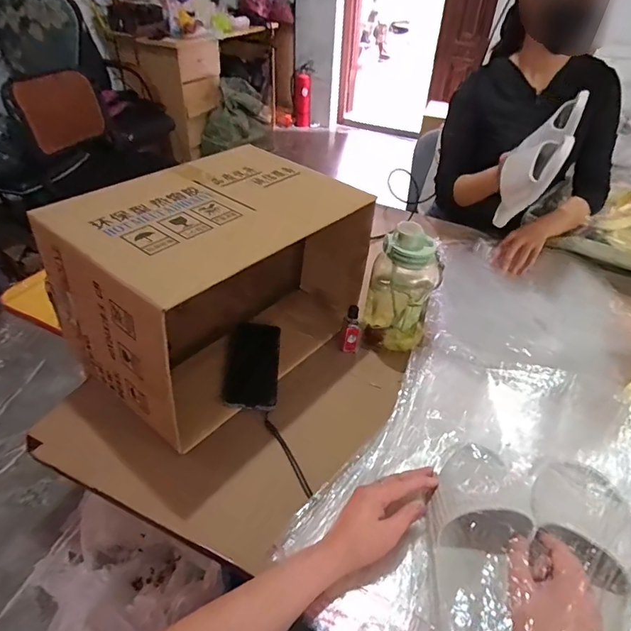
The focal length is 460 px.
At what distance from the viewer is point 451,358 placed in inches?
26.86

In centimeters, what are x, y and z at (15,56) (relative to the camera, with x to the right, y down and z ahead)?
(-112.2, -96.6, 172.7)

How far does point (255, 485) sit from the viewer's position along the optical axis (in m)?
0.593

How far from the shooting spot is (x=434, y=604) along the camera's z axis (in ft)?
1.522

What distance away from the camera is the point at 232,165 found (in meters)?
0.715

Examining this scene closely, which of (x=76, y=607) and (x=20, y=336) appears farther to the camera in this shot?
(x=20, y=336)

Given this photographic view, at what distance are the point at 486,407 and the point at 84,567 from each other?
96.1cm

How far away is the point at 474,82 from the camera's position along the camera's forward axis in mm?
1098

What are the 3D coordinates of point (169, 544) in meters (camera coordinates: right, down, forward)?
(-0.350, 0.550, 1.086)

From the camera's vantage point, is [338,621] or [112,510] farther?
[112,510]

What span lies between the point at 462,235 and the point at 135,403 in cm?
84.8

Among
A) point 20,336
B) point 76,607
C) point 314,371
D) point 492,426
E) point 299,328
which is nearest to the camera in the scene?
point 492,426

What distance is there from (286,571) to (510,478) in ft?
0.877

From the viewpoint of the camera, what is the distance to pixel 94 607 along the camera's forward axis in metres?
0.919

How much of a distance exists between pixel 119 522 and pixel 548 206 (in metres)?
1.341

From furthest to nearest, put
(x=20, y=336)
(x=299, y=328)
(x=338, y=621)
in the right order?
(x=20, y=336)
(x=299, y=328)
(x=338, y=621)

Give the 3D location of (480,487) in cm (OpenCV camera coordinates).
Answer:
(18.6, 19.5, 51.3)

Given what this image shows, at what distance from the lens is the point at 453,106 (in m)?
1.153

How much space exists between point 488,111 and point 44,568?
1500 mm

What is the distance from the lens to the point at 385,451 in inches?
23.62

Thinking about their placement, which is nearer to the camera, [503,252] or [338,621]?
[338,621]

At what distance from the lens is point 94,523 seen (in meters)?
1.109

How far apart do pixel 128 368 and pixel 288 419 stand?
9.14 inches
